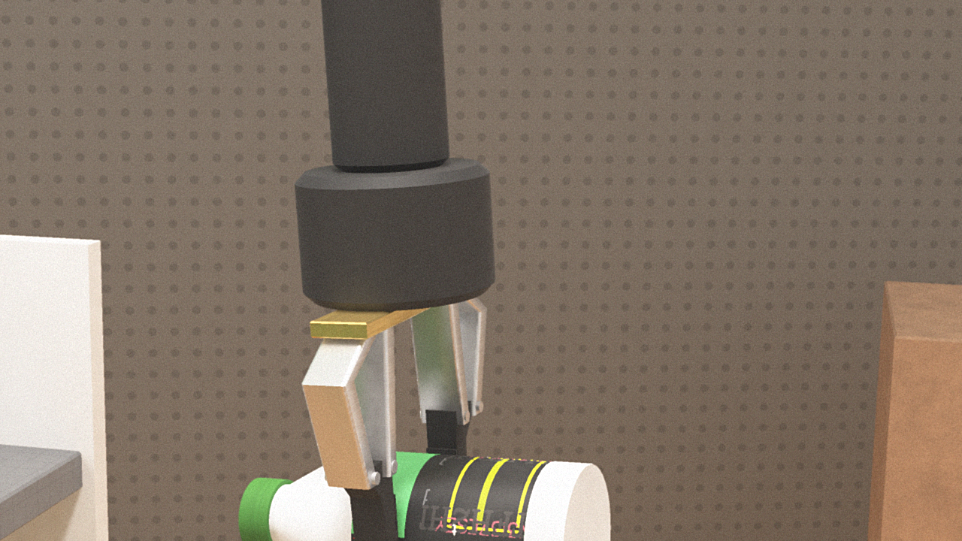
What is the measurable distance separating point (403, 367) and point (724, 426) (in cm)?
69.8

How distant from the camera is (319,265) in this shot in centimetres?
56.7

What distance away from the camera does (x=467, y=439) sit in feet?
10.573

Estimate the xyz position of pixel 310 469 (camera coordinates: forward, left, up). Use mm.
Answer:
(3195, 355, -414)

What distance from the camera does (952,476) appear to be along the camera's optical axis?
2.477m

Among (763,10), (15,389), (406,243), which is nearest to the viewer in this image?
(406,243)

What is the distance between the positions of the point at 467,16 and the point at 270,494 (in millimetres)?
2516

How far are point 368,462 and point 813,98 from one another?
9.052 ft

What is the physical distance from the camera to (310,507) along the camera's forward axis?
0.600m

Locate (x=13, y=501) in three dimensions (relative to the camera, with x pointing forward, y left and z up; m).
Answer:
(1.070, 0.325, -0.161)

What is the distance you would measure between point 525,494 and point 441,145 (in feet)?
0.437

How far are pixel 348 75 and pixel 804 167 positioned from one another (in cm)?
274.1

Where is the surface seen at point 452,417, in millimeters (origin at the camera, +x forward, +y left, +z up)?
(629, 12, -60)

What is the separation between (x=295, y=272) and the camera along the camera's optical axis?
3.117 metres

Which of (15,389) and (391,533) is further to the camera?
(15,389)

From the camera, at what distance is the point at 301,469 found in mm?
3192

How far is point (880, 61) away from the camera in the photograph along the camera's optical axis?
3.181 m

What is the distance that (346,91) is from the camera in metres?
0.563

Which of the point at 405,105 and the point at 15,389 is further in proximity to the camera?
the point at 15,389

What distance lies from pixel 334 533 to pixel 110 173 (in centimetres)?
255.6

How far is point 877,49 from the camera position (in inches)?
125.01

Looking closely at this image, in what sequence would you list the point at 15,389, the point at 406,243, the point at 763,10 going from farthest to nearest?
the point at 763,10, the point at 15,389, the point at 406,243
